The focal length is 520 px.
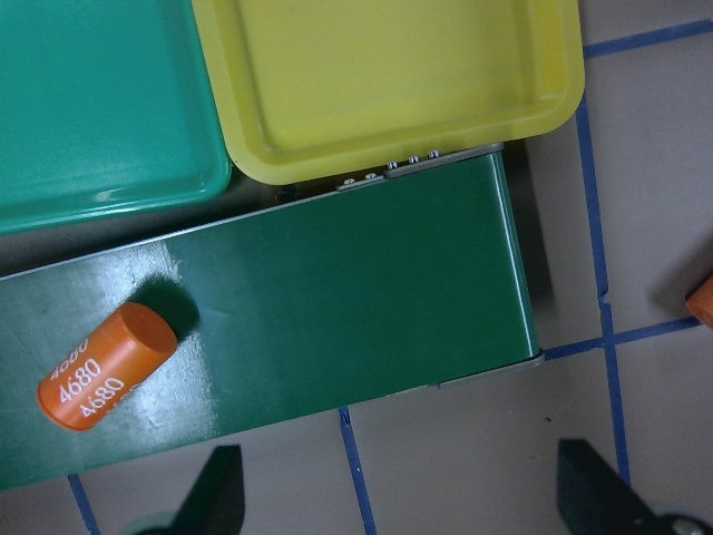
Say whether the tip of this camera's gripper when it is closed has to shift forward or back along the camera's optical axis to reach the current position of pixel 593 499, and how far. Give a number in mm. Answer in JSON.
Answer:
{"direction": "back", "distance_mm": 37}

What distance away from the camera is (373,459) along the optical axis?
0.462m

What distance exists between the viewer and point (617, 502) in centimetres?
11.2

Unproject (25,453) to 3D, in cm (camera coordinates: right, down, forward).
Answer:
(-23.9, 13.3, 36.9)

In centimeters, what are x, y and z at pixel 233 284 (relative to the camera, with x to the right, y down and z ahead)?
(-8.6, 1.2, 35.4)

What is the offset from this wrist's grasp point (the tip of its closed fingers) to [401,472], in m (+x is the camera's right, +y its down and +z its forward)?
(0.027, 0.126, 0.306)

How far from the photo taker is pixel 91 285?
350 millimetres

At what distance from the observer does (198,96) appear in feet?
1.225

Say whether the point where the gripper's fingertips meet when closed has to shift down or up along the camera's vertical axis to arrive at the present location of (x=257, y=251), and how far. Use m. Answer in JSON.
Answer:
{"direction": "up", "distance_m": 0.069}

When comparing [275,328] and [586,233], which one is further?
[586,233]

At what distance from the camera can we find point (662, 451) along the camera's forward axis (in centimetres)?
47.5

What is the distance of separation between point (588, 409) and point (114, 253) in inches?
16.13

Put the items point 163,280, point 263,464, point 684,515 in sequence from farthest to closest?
point 684,515 > point 263,464 > point 163,280

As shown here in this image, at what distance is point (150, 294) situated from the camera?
35.3 cm

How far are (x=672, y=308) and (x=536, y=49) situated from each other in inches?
9.74

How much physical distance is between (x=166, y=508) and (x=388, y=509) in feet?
0.653

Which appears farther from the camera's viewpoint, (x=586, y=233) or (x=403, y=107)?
(x=586, y=233)

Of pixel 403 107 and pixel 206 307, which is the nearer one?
pixel 206 307

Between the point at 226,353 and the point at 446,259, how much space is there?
166 mm

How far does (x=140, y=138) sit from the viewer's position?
0.394m

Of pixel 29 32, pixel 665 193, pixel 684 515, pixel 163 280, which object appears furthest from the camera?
pixel 684 515

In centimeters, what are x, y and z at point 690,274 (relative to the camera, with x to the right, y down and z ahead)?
(28.1, 0.6, 43.9)

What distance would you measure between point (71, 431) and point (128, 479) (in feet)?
0.360

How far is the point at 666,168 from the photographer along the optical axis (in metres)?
0.419

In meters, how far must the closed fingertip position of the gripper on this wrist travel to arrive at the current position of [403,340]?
0.206

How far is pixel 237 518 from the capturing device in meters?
0.140

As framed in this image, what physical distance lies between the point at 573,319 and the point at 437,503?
0.679 ft
